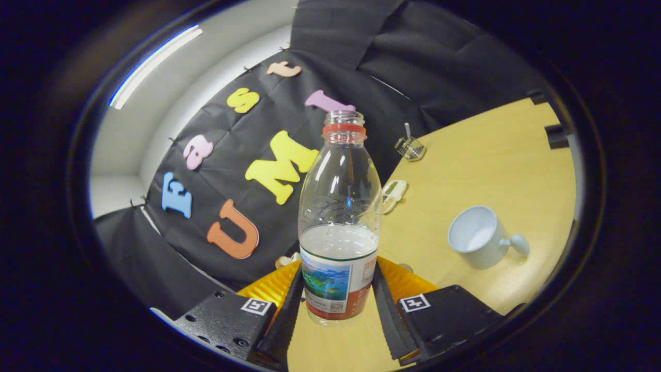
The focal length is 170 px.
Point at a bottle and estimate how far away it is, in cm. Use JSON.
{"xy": [341, 194], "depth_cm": 9.8}
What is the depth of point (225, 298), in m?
0.06
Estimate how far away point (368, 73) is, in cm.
83.1
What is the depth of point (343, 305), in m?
0.10
